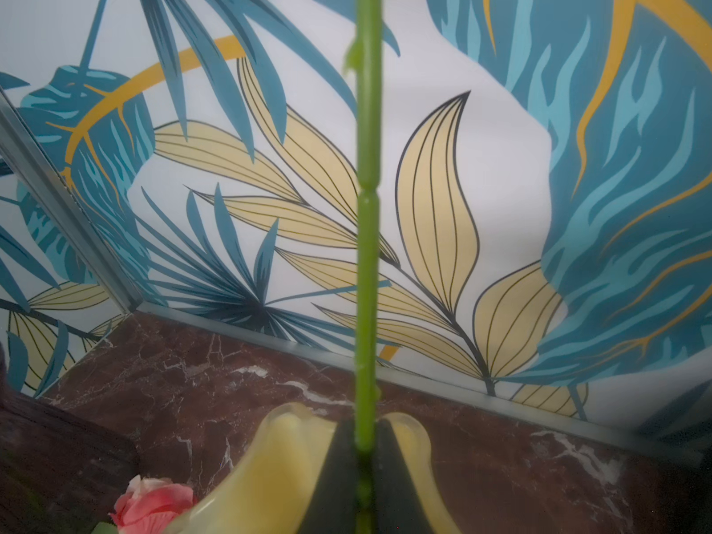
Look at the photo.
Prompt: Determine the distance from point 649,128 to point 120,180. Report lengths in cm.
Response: 57.6

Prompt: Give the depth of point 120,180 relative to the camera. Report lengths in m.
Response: 0.420

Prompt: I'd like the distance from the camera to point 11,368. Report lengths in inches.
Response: 18.4

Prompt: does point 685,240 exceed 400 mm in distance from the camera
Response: no

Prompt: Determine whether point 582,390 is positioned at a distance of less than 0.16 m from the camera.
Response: no

